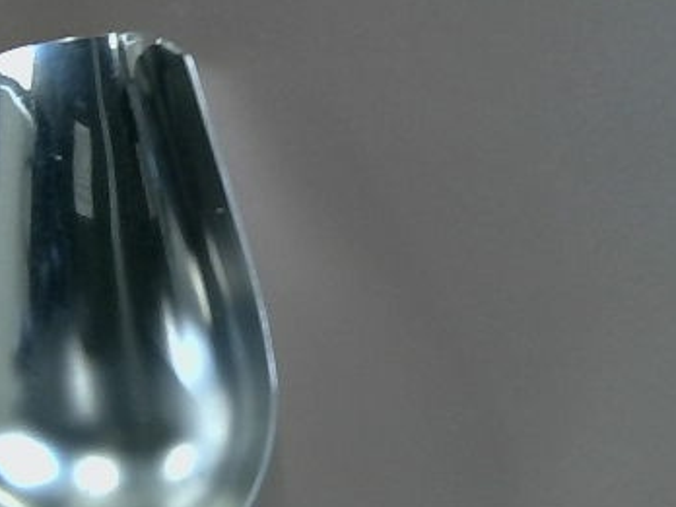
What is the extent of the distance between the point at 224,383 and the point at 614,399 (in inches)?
4.15

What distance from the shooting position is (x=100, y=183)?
23.6cm

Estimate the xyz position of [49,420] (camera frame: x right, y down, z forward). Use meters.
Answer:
(-0.075, 0.043, 0.231)

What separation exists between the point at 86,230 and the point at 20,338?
0.109 ft

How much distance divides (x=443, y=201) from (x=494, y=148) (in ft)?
0.064

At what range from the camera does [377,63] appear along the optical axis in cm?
24.6

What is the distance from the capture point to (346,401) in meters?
0.255

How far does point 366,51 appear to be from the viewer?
0.806 ft

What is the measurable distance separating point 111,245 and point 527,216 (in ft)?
0.368

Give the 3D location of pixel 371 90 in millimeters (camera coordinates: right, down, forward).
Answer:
(9, -45, 247)

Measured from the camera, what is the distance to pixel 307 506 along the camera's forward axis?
25.9cm

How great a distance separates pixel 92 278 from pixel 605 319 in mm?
138

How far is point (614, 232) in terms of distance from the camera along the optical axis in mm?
248

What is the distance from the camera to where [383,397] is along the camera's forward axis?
255mm

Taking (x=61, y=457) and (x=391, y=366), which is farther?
(x=391, y=366)

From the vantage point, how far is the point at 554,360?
0.252 meters

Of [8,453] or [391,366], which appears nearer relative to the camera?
[8,453]

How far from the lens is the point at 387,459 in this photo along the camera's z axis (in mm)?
257

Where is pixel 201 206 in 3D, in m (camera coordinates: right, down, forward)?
(-0.037, -0.013, 0.243)

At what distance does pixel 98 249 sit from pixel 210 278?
31 millimetres
